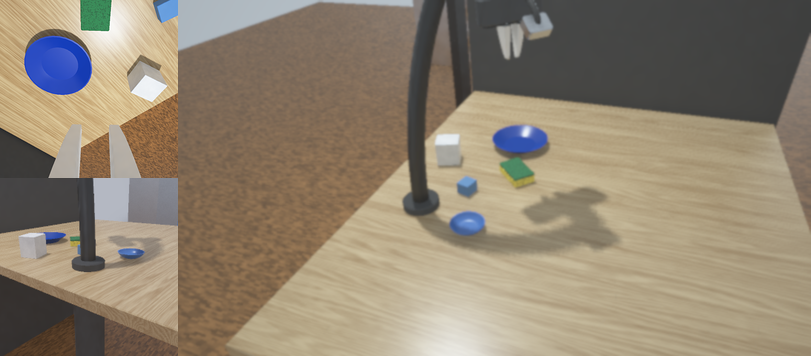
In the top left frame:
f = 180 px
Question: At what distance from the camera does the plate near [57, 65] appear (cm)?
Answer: 45.4 centimeters.

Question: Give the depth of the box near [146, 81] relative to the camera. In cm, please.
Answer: 39.7 centimeters.

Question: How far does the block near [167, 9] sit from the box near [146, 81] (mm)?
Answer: 150 millimeters.

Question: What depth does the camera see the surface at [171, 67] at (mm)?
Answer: 449 millimeters.

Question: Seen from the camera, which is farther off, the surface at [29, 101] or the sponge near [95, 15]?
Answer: The surface at [29, 101].

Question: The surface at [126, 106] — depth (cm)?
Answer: 53.4 centimeters.

